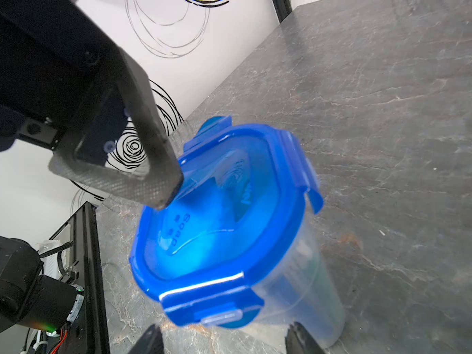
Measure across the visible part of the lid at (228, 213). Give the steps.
True size ≈ 8.2 cm
Edge pixels: (167, 315), (279, 130)
Size in pixels = √((279 - 167)² + (315 - 130)²) = 216 px
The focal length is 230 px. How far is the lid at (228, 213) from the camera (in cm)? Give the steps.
Depth = focal length · true size / size in pixels = 230 · 8.2 / 216 = 8.7 cm
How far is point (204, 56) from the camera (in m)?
0.599
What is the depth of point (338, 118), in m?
0.293
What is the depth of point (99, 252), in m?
0.434
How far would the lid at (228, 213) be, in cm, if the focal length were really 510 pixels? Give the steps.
Depth = focal length · true size / size in pixels = 510 · 8.2 / 216 = 19.4 cm
